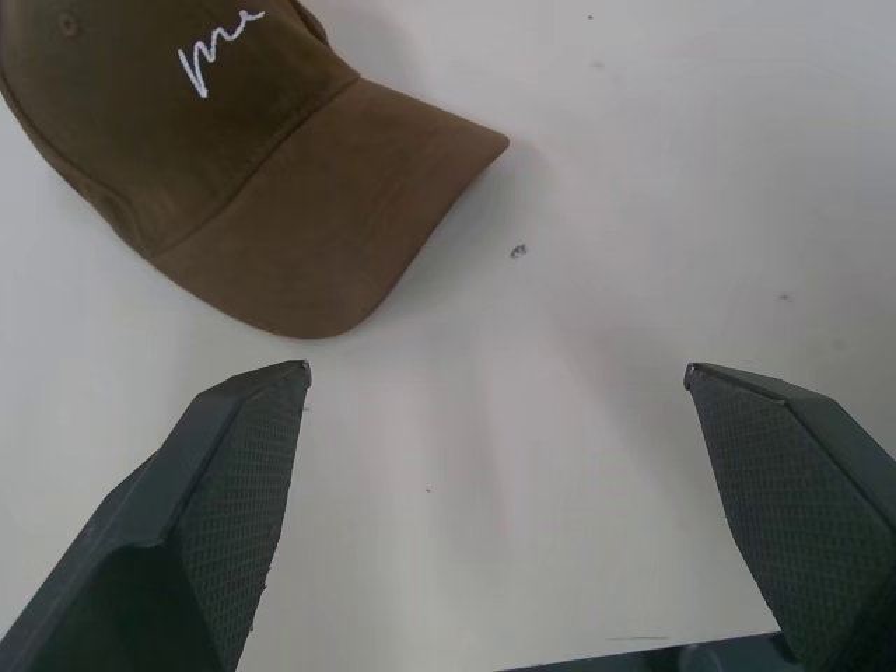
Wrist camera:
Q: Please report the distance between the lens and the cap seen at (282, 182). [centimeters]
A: 23 cm
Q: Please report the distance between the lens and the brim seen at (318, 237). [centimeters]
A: 22 cm
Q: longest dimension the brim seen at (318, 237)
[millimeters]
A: 128 mm
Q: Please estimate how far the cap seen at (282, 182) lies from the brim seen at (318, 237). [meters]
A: 0.03 m
